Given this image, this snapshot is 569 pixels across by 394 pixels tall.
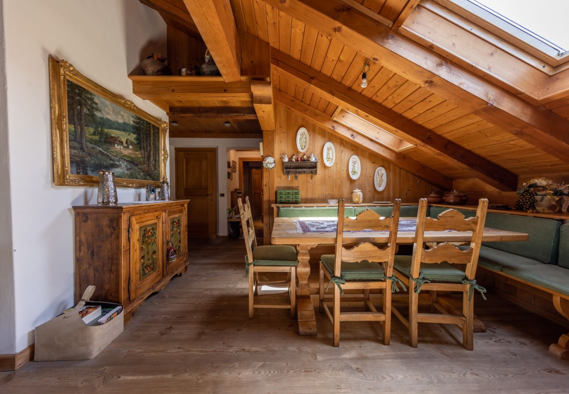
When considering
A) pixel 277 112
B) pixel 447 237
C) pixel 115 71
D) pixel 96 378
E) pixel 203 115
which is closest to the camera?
pixel 96 378

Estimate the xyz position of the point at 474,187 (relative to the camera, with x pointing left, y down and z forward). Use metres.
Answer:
(-2.74, -0.14, 3.32)

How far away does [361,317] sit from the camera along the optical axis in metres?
1.61

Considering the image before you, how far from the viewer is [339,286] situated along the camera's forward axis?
1.62m

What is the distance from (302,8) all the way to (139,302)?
2609mm

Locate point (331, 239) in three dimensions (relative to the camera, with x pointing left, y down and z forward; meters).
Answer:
(-0.35, 0.31, 1.72)

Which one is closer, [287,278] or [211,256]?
[287,278]

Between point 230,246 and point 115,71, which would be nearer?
point 115,71

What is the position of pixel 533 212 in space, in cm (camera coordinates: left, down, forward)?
(-244, 15, 225)

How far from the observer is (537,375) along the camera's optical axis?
1.36m

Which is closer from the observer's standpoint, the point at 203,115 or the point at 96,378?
the point at 96,378

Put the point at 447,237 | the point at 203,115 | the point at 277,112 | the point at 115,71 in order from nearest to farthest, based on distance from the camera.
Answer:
the point at 447,237
the point at 115,71
the point at 203,115
the point at 277,112

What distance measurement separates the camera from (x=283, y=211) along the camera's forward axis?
3.58 m

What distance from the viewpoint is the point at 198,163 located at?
5113mm

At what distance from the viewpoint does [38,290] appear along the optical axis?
1499mm

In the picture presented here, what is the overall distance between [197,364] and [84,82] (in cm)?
223

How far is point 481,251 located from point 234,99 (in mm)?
3103

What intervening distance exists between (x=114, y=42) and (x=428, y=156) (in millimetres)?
4021

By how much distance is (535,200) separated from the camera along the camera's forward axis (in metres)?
2.28

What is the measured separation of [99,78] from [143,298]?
6.44 feet

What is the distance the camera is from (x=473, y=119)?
2.14 metres

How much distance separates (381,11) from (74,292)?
117 inches

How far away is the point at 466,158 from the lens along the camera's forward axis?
108 inches
